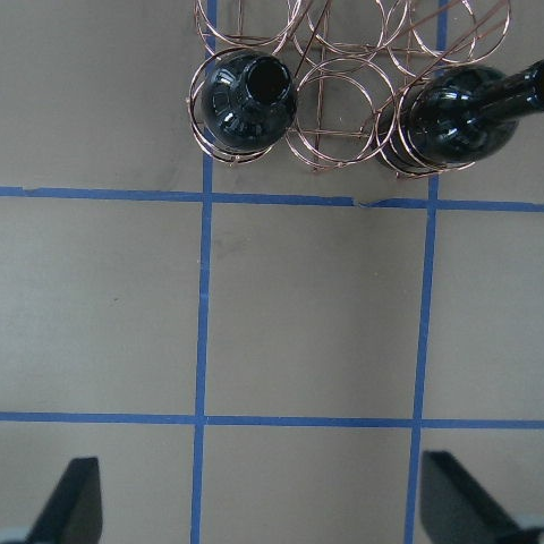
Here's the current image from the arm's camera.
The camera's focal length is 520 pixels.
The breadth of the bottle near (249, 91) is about 6.9cm.
